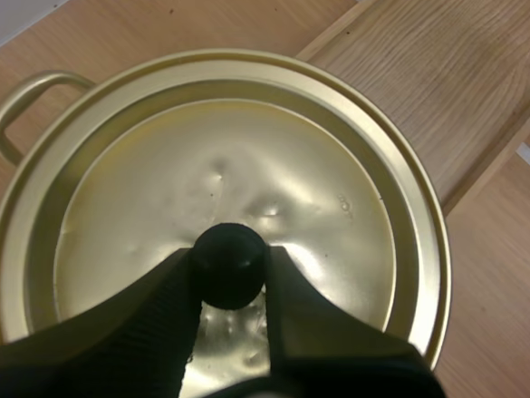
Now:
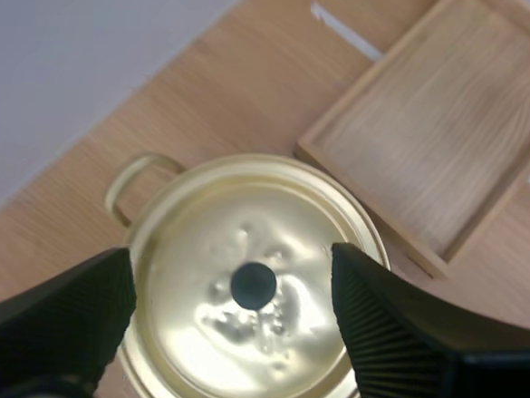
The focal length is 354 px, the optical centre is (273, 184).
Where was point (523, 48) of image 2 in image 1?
[521, 3]
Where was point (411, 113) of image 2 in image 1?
[397, 64]
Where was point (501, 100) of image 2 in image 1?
[495, 58]
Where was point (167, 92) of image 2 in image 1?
[102, 13]
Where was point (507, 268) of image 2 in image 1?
[490, 245]
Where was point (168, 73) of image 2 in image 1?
out of view
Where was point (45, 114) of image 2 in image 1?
out of view
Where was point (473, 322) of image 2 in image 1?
on the gripper
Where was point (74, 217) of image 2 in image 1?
out of view
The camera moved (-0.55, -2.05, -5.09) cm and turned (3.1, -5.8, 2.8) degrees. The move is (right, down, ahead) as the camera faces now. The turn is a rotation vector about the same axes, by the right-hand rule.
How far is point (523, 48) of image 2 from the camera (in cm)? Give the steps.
Same point in image 1: (521, 3)
Lens distortion: small
Without the rotation = (521, 3) rotated by (-3.1, 5.8, -2.8) degrees = (561, 0)
Disparity in y = 0 - 48 = -48 px
Pixels from centre = 0 - 184 = -184 px
Depth = (focal length * move down - pixels from centre * move ahead) / disparity = (354 * (-2.05) - (-184) * (-5.09)) / (-48) = (-725.7 - 936.56) / (-48) = -1662.26 / (-48) = 34.6 cm
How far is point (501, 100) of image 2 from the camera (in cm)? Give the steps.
Same point in image 1: (495, 58)
Lens distortion: small
Without the rotation = (495, 58) rotated by (-3.1, 5.8, -2.8) degrees = (537, 59)
Disparity in y = 59 - 100 = -41 px
Pixels from centre = 59 - 184 = -125 px
Depth = (focal length * move down - pixels from centre * move ahead) / disparity = (354 * (-2.05) - (-125) * (-5.09)) / (-41) = (-725.7 - 636.25) / (-41) = -1361.95 / (-41) = 33.2 cm
